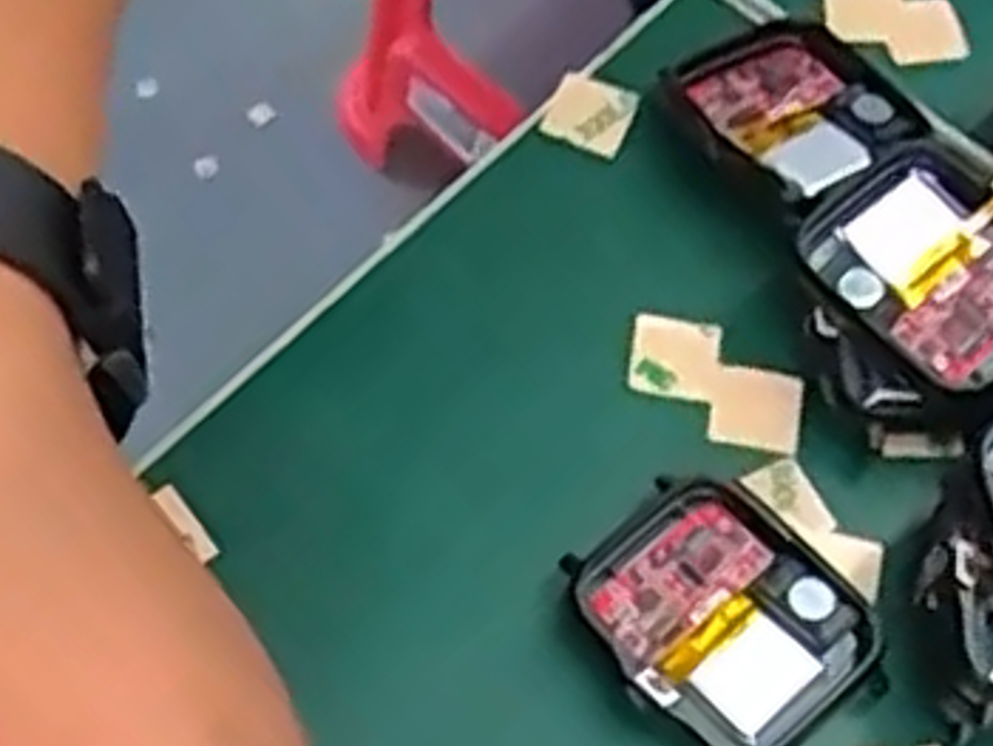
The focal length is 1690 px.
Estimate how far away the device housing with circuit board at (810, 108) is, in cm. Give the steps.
Edges: (710, 163), (865, 58)
Actual size ≈ 3.4 cm
Size in pixels = √((865 - 710)² + (163 - 58)²) = 187 px
Depth = focal length × actual size / size in pixels = 1690 × 3.4 / 187 = 30.7 cm
